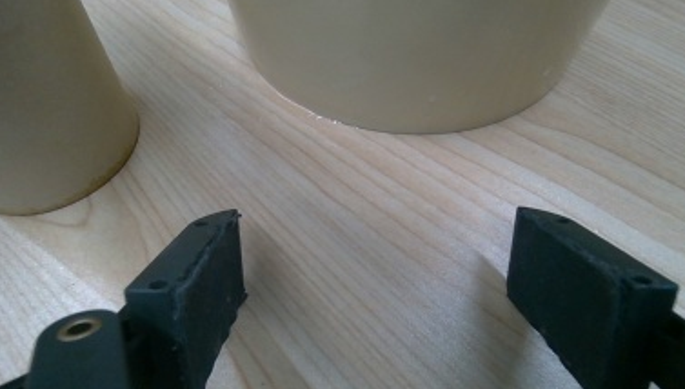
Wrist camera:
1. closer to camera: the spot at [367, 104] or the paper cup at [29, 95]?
The paper cup at [29, 95]
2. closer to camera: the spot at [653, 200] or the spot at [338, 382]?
The spot at [338, 382]
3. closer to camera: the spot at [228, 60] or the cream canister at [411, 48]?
The cream canister at [411, 48]
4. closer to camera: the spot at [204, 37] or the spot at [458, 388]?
The spot at [458, 388]
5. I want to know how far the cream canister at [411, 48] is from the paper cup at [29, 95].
9.2 centimetres
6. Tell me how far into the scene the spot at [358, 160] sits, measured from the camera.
12.6 centimetres
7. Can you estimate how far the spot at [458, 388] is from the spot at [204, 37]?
15.2 centimetres
